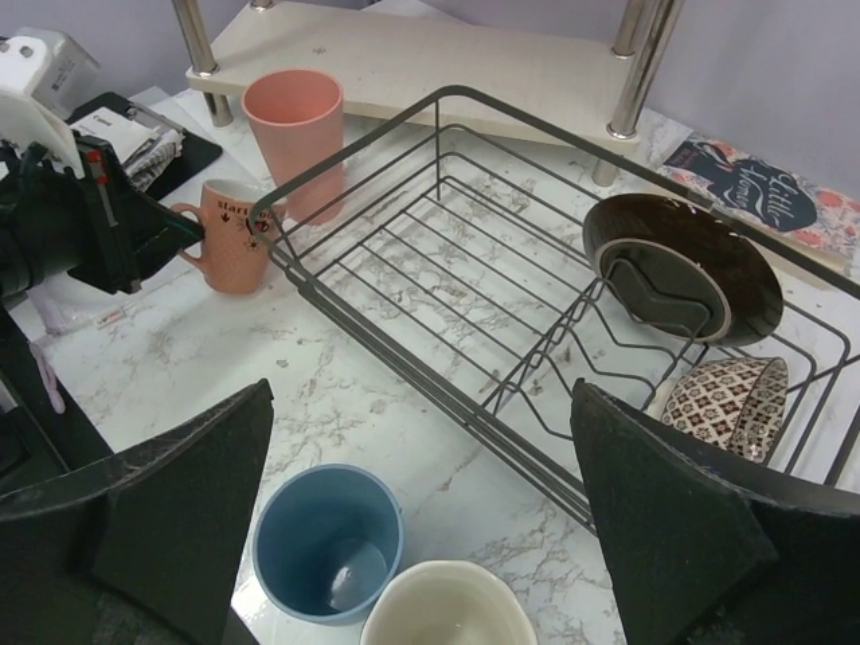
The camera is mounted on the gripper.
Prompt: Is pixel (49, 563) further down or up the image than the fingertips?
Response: In the image, pixel (49, 563) appears further down.

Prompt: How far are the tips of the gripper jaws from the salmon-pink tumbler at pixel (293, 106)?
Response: Measured at the fingertips, my distance to the salmon-pink tumbler at pixel (293, 106) is 0.437 metres.

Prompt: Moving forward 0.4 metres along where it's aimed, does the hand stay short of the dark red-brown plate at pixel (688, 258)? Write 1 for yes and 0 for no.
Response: 0

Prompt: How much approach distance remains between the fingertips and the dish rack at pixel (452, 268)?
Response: Ignoring sideways offset, the dish rack at pixel (452, 268) is ahead of the fingertips along the gripper's pointing direction by 0.293 metres.

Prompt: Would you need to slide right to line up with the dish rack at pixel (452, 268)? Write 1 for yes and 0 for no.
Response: 1

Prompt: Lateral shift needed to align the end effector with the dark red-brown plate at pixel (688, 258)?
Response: The lateral shift required before the jaws line up with the dark red-brown plate at pixel (688, 258) is 0.180 metres right.

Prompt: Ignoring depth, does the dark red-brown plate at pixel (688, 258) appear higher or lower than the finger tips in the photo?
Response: The dark red-brown plate at pixel (688, 258) is higher in the photo.

